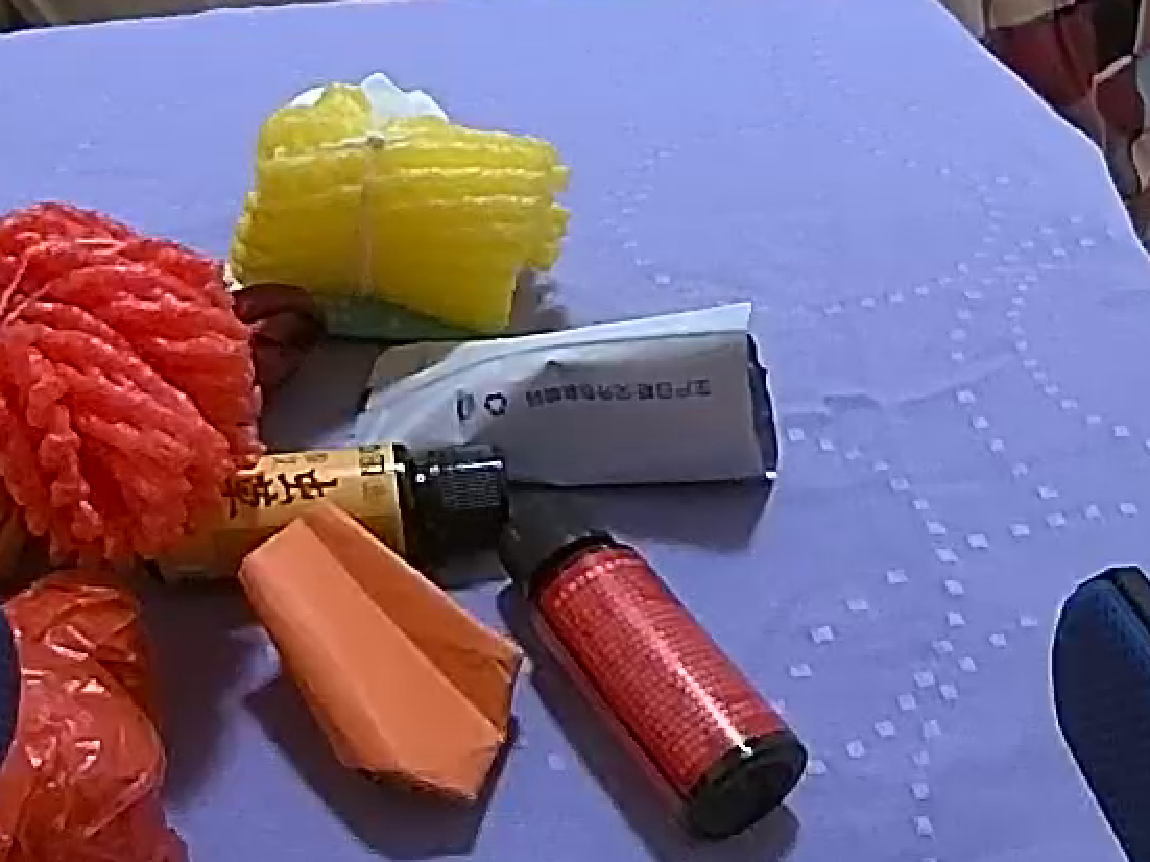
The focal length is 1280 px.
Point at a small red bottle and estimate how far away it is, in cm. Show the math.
Position in the image: (658, 675)
Opposite edges: (588, 704), (695, 618)
Size in the image = √((695 - 588)² + (704 - 618)²) = 137 px
Physical size ≈ 2.3 cm
Distance from the camera = focal length × physical size / size in the image = 1280 × 2.3 / 137 = 21.5 cm
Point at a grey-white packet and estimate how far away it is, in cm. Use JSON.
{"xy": [583, 403], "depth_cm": 24.8}
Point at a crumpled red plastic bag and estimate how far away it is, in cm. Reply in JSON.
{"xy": [65, 802], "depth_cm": 15.9}
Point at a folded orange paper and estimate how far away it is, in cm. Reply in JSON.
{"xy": [376, 668], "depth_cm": 20.5}
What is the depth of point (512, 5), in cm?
44.9
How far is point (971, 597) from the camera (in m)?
0.23
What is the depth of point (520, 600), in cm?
23.4
